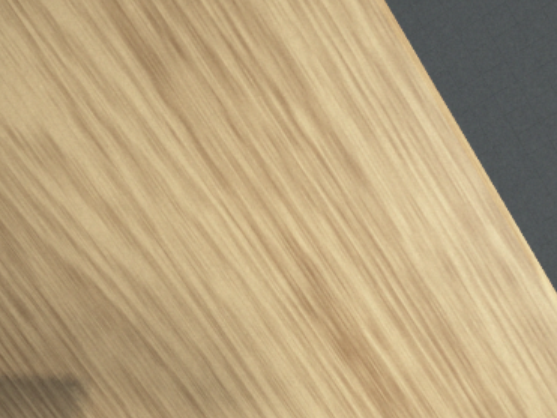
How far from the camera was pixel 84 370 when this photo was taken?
0.705ft

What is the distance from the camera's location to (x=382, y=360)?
0.20m

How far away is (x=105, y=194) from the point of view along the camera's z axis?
194 millimetres

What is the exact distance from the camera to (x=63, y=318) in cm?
21.0

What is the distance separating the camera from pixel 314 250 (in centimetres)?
18.9

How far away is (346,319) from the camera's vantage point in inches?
7.62

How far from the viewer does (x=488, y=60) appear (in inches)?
37.29

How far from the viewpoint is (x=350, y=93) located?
0.573ft

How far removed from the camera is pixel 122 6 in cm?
17.7
